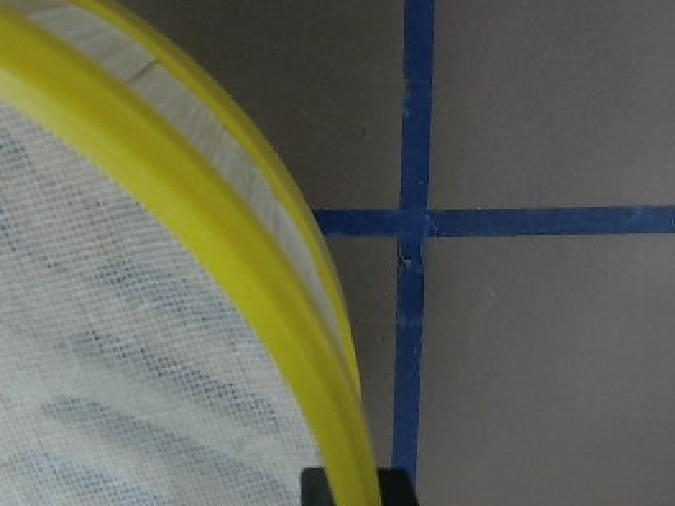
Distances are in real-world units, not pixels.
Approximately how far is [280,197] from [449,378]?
0.178 metres

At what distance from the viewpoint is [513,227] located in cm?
27.9

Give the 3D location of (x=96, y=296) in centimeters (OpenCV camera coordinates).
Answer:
(-4.5, 0.8, 14.2)

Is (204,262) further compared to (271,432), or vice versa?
(271,432)

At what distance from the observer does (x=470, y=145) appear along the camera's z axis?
269mm

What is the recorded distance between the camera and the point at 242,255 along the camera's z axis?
0.349 feet

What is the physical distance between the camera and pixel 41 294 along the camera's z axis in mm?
142

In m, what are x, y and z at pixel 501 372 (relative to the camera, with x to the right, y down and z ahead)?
(0.063, 0.046, 0.297)

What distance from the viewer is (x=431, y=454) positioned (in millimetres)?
307

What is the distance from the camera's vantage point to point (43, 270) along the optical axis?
5.51 inches

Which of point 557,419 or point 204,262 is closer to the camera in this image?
point 204,262

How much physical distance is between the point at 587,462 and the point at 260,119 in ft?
0.615

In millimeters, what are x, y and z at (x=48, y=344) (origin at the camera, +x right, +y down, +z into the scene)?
(-56, 18, 146)

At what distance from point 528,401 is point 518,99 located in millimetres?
117

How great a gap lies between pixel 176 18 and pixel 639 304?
0.643 feet

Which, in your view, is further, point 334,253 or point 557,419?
point 557,419

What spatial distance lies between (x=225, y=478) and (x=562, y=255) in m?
0.171

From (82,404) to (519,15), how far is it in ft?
0.617

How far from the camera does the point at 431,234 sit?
27.8cm

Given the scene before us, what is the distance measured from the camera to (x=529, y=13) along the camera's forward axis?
0.256 metres

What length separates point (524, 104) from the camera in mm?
265

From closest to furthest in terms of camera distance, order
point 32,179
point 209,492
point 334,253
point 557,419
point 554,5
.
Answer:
point 32,179, point 209,492, point 554,5, point 334,253, point 557,419

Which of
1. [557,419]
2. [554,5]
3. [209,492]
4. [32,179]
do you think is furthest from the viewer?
[557,419]
